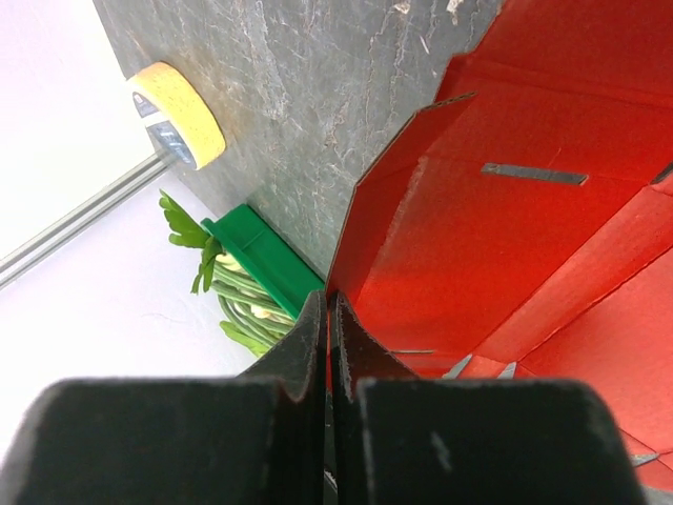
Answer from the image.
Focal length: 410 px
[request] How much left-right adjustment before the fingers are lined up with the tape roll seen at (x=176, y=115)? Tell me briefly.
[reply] Roughly 0.144 m left for the tape roll seen at (x=176, y=115).
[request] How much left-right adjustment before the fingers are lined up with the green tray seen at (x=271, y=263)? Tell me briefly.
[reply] Roughly 0.073 m left for the green tray seen at (x=271, y=263).
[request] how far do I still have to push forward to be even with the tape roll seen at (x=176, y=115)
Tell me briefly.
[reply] About 0.267 m.
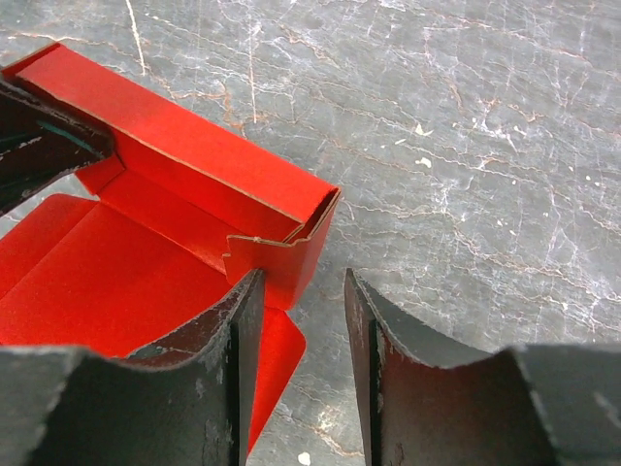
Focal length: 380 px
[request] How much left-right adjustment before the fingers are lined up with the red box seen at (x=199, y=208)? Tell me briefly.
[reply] Roughly 0.055 m left for the red box seen at (x=199, y=208).
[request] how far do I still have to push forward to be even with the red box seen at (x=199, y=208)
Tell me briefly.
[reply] About 0.058 m.
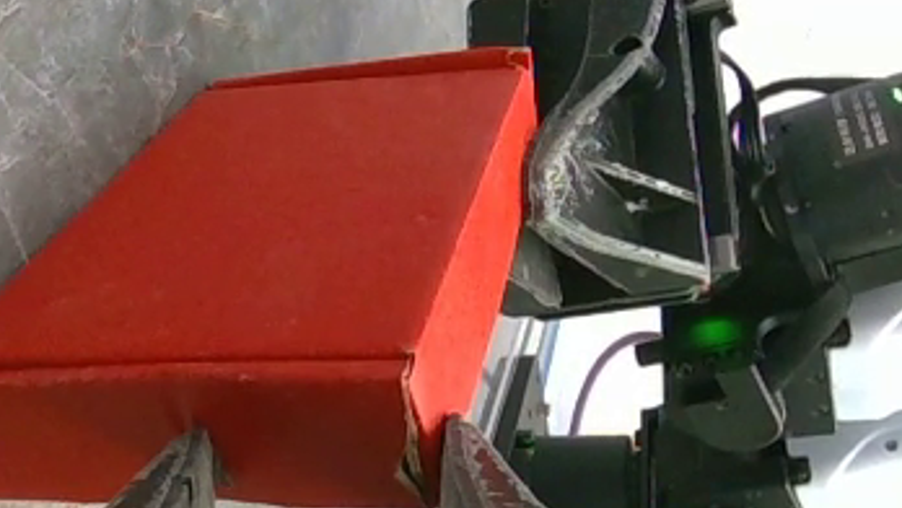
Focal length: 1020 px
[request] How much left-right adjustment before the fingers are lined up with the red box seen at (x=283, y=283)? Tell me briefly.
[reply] Roughly 0.005 m left for the red box seen at (x=283, y=283).
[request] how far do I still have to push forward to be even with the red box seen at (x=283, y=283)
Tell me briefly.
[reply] About 0.026 m.
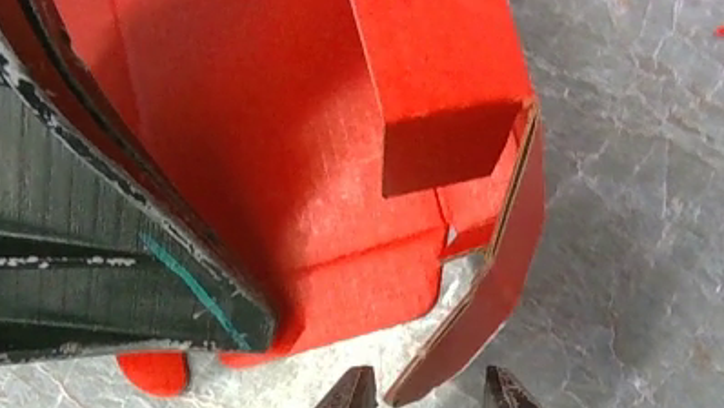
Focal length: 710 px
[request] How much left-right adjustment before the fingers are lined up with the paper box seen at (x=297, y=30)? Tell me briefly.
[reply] Roughly 0.036 m left for the paper box seen at (x=297, y=30).
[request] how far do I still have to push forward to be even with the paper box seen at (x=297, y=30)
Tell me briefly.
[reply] About 0.106 m.
